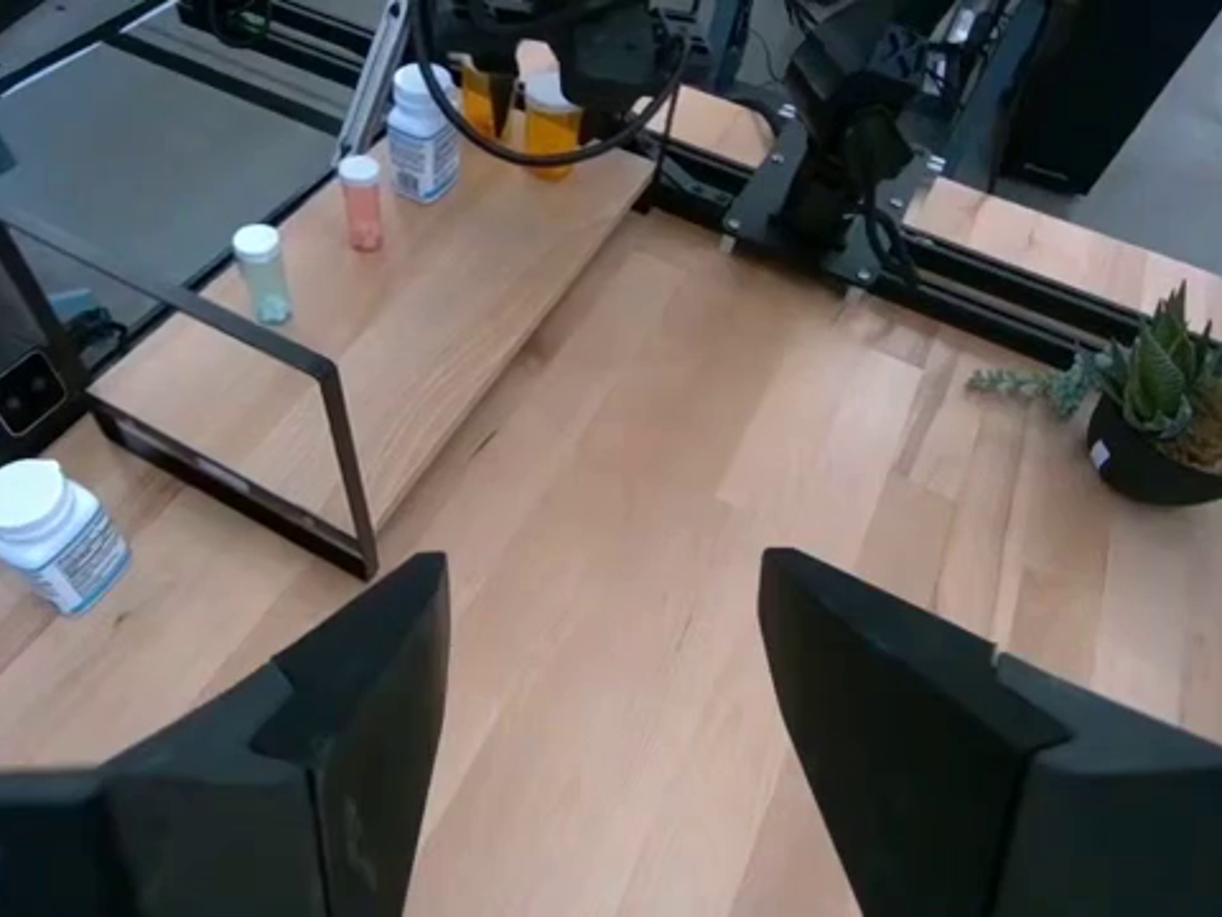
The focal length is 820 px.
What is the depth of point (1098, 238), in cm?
71.2
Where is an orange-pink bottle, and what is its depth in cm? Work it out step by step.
Pixel: (355, 169)
Opposite edges: (357, 156), (365, 249)
Apparent span = √((365 − 357)² + (249 − 156)²) = 93 px
Actual span ≈ 6.3 cm
Depth = focal length × actual span ÷ apparent span = 820 × 6.3 ÷ 93 = 55.5 cm
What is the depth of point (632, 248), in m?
0.661
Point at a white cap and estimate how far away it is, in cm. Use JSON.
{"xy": [253, 238], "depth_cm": 47.8}
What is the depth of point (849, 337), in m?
0.620
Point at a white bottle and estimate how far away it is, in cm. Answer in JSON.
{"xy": [49, 533], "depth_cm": 39.9}
